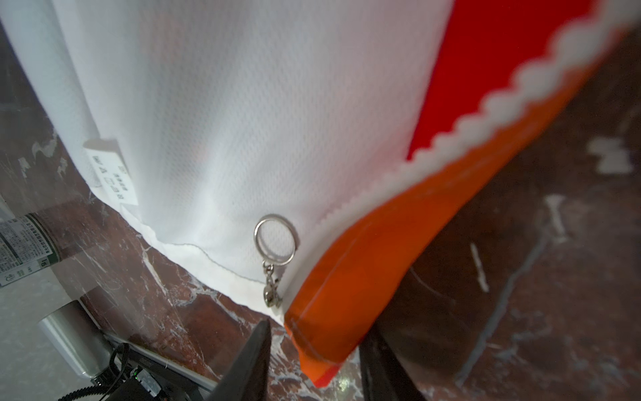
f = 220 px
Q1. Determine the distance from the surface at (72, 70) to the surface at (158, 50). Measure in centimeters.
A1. In the real scene, the surface at (72, 70) and the surface at (158, 50) are separated by 5.0 cm, point to point.

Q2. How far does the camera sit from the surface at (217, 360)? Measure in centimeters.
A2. In this image, the depth of the surface at (217, 360) is roughly 18.7 cm.

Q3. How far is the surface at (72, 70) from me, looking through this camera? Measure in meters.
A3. The surface at (72, 70) appears at a camera distance of 0.082 m.

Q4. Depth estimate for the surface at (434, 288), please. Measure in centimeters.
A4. From the viewpoint of this photo, the surface at (434, 288) is 7.5 cm away.

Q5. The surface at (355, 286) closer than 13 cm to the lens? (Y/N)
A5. Y.

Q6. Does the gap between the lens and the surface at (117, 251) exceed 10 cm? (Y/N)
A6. Y.

